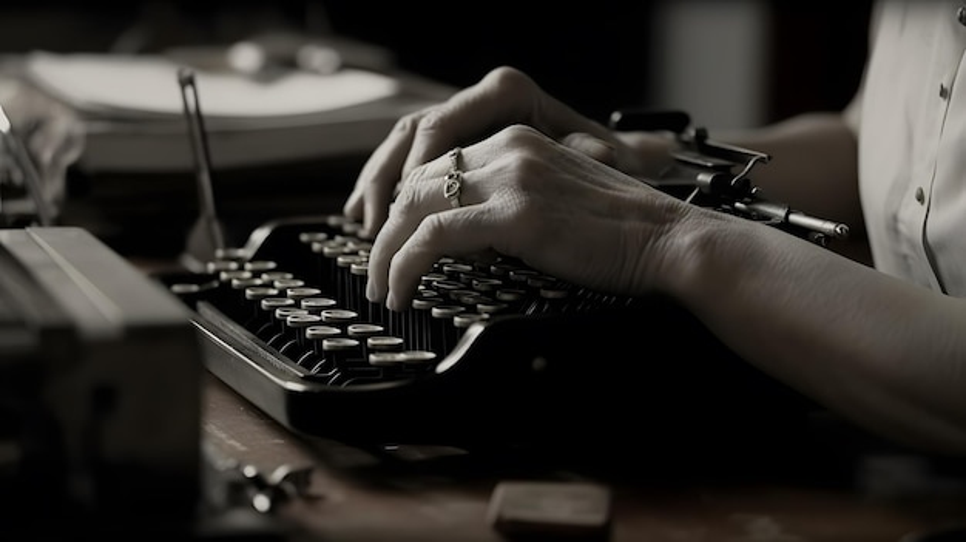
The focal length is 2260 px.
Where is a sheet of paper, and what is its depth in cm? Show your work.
Position in the image: (212, 88)
Endpoints: (30, 76), (397, 91)
Span in the image = √((397 - 30)² + (91 - 76)²) = 367 px
Real span ≈ 24.3 cm
Distance from the camera = focal length · real span / span in the image = 2260 · 24.3 / 367 = 149.6 cm
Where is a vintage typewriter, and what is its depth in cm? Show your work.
Position in the image: (479, 337)
Endpoints: (206, 342), (844, 230)
Span in the image = √((844 - 206)² + (342 - 230)²) = 648 px
Real span ≈ 25.7 cm
Distance from the camera = focal length · real span / span in the image = 2260 · 25.7 / 648 = 89.6 cm
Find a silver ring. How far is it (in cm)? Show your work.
Position in the image: (454, 178)
Endpoints: (452, 206), (455, 147)
Span in the image = √((455 - 452)² + (206 - 147)²) = 59 px
Real span ≈ 2.4 cm
Distance from the camera = focal length · real span / span in the image = 2260 · 2.4 / 59 = 91.9 cm
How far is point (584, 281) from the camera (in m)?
0.904
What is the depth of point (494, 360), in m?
0.862
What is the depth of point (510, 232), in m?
0.893
